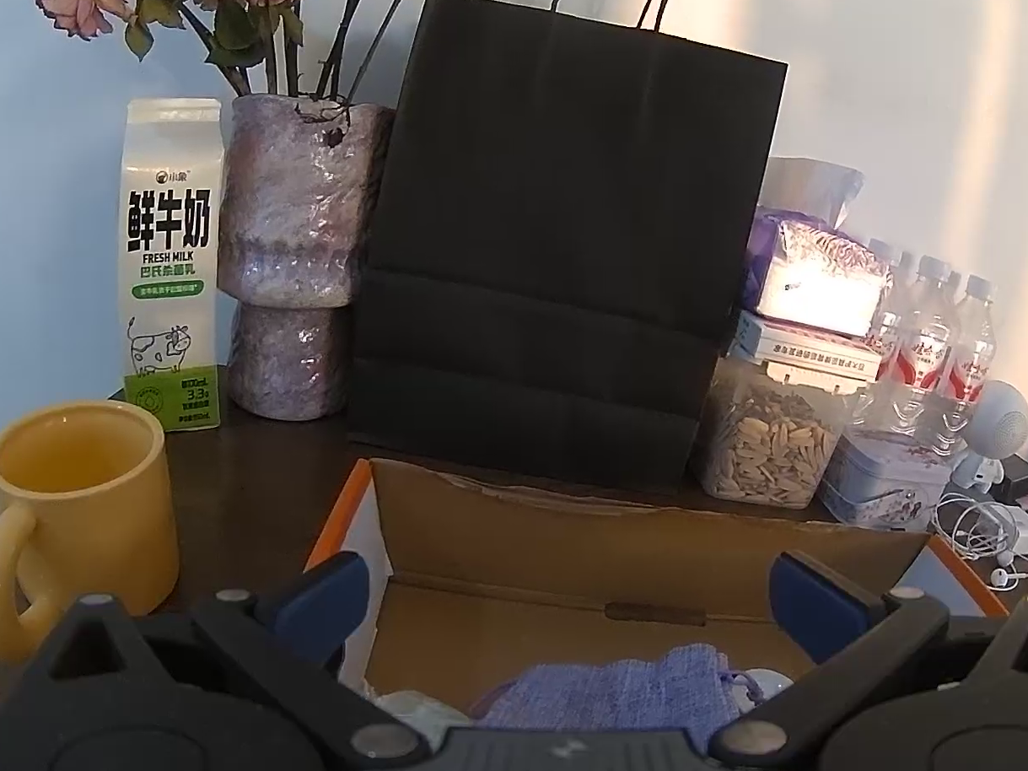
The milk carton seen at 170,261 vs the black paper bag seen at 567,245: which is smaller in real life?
The milk carton
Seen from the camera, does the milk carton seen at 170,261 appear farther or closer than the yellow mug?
Farther
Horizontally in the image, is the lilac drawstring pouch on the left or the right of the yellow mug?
Right
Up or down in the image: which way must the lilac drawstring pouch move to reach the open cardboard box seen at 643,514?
Up
